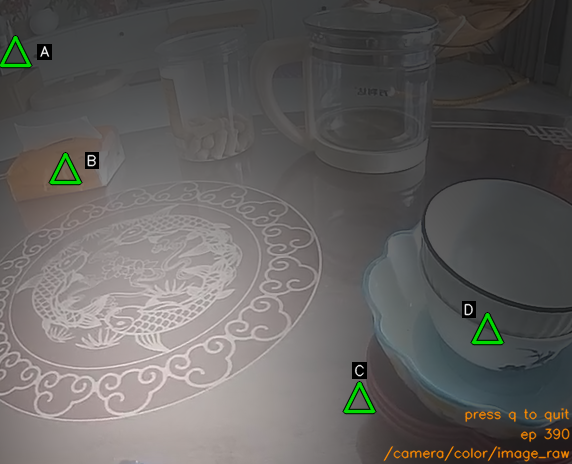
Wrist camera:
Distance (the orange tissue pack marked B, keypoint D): 0.54m
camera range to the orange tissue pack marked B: 0.59m
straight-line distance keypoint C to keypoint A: 3.27m
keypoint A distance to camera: 2.70m
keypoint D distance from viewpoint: 0.23m
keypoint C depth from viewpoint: 0.32m
